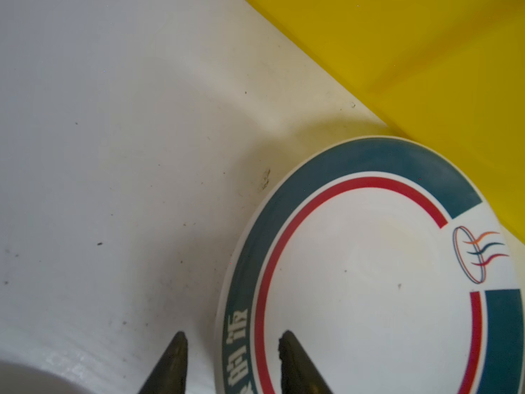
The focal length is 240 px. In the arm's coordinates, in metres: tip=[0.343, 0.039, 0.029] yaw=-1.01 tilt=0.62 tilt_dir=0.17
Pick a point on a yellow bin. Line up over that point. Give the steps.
Yellow bin: pixel (461, 71)
Where the gripper would land: (228, 342)
Error right in the image ≈ 0.087 m
Error up in the image ≈ 0.101 m
Image right, in the arm's axes = (cos(yaw), sin(yaw)) = (cos(-1.01), sin(-1.01)) = (0.532, -0.847)
Image up, in the arm's axes = (-sin(yaw), cos(yaw)) = (0.847, 0.532)
Move = error right * image right + error up * image up = 0.087 * (0.532, -0.847) + 0.101 * (0.847, 0.532) = (0.132, -0.020) m
Target = tip + move = (0.343, 0.039) + (0.132, -0.020) = (0.475, 0.019) m
Length of the move = sqrt(0.132^2 + (-0.020)^2) = 0.134 m
Lined up before moving (within 0.02 m)? 0.134 >= 0.02, so no
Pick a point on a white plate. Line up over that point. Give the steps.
White plate: pixel (372, 262)
Where the gripper would land: (228, 342)
Error right in the image ≈ 0.088 m
Error up in the image ≈ 0.025 m
Image right, in the arm's axes = (cos(yaw), sin(yaw)) = (cos(-1.01), sin(-1.01)) = (0.532, -0.847)
Image up, in the arm's axes = (-sin(yaw), cos(yaw)) = (0.847, 0.532)
Move = error right * image right + error up * image up = 0.088 * (0.532, -0.847) + 0.025 * (0.847, 0.532) = (0.068, -0.061) m
Target = tip + move = (0.343, 0.039) + (0.068, -0.061) = (0.411, -0.022) m
Length of the move = sqrt(0.068^2 + (-0.061)^2) = 0.091 m
Lined up before moving (within 0.02 m)? 0.091 >= 0.02, so no
